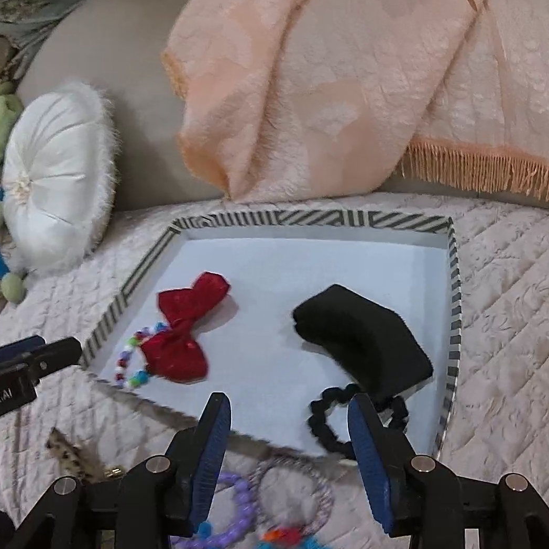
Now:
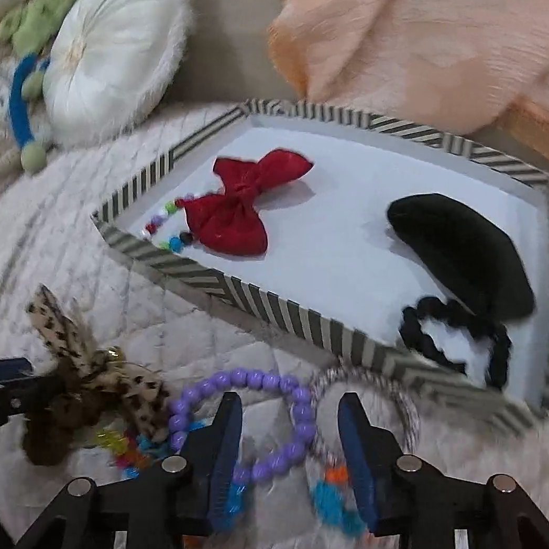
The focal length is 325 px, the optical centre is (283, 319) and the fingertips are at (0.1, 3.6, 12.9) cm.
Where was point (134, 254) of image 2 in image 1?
[115, 390]
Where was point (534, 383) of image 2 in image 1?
[432, 441]
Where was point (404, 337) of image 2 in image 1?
[313, 428]
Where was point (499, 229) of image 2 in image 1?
[389, 310]
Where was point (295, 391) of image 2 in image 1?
[237, 482]
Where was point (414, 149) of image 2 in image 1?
[321, 232]
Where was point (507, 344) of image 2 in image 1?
[403, 415]
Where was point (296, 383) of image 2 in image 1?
[238, 475]
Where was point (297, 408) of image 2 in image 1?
[239, 496]
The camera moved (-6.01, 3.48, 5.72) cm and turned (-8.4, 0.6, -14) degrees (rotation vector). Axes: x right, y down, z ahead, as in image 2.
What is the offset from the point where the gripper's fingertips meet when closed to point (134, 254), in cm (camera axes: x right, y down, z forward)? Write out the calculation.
Same point in image 1: (115, 390)
Lens distortion: too large to triangulate
Depth ≈ 22.5 cm
Right of the camera ≈ -11.3 cm
Down from the camera ≈ -5.0 cm
From the fingertips = (right, down, depth) - fingertips = (-11.3, -5.0, 22.5) - (0.1, 3.6, 12.9) = (-11.4, -8.6, 9.6) cm
Between the fingers? no
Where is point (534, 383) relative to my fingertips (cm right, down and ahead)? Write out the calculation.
Same point in image 1: (432, 441)
Lens distortion: too large to triangulate
Depth ≈ 13.2 cm
Right of the camera ≈ 13.4 cm
Down from the camera ≈ 3.4 cm
From the fingertips = (right, down, depth) - fingertips = (13.4, 3.4, 13.2) - (0.1, 3.6, 12.9) = (13.3, -0.2, 0.3) cm
Between the fingers? no
